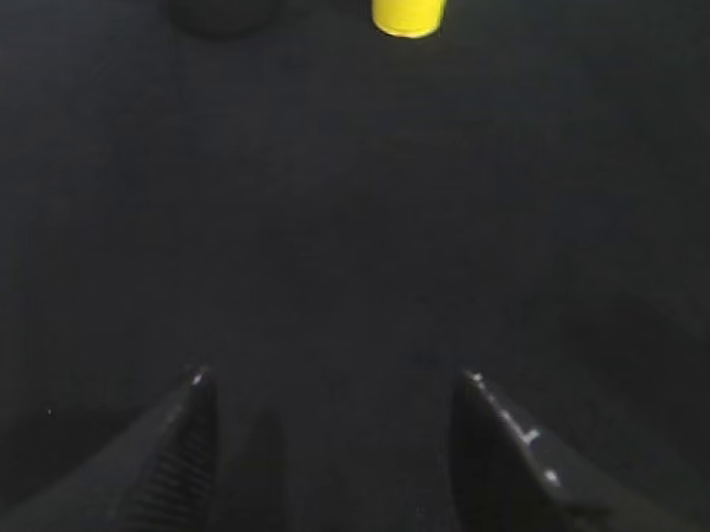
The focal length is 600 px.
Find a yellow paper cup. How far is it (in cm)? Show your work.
Position in the image: (408, 5)
Edges: (373, 7), (443, 7)
Size in pixels = 443 - 373 = 70 px
Actual size ≈ 4.8 cm
Distance = focal length × actual size / size in pixels = 600 × 4.8 / 70 = 41.1 cm
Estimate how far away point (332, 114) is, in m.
0.39
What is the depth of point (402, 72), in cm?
40.5
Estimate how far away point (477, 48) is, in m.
0.42
